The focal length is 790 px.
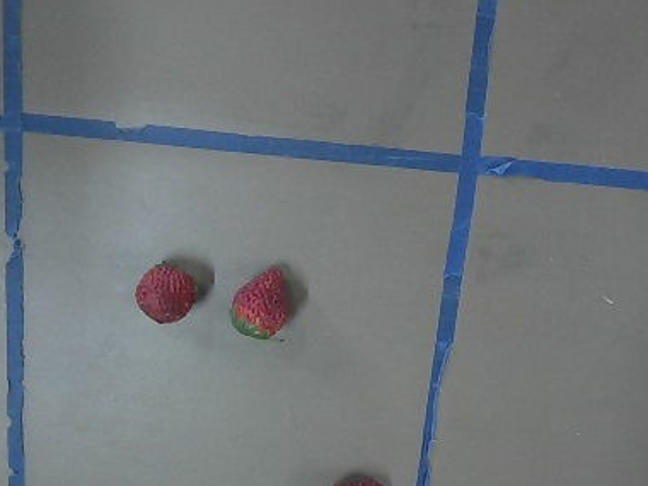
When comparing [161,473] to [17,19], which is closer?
[17,19]

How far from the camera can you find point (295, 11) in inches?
16.18

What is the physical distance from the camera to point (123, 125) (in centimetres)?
42.8

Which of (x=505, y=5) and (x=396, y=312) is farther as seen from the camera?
(x=396, y=312)

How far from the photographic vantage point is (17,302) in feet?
1.481

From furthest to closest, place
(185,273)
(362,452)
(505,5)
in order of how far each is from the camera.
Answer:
(362,452) → (185,273) → (505,5)

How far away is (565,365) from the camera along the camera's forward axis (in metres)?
0.441

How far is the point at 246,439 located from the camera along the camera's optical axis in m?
0.462

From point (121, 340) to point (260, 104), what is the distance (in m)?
0.154

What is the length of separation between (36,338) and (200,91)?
169 mm

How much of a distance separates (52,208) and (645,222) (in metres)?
0.322

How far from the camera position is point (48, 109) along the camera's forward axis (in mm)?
428

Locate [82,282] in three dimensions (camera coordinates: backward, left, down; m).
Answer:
(-0.447, 0.134, 0.022)

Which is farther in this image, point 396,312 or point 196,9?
point 396,312

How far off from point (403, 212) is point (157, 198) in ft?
0.436

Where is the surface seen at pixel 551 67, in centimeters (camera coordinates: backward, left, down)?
(-40.9, -11.8, -9.1)

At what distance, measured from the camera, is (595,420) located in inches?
17.59

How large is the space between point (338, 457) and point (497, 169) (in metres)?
0.190

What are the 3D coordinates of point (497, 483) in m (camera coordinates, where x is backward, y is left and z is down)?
(-0.459, -0.103, 0.143)

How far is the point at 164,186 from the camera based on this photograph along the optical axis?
0.434 meters

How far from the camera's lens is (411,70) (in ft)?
1.356

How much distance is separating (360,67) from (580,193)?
135 millimetres

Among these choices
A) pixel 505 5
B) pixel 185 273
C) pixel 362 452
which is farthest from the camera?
pixel 362 452
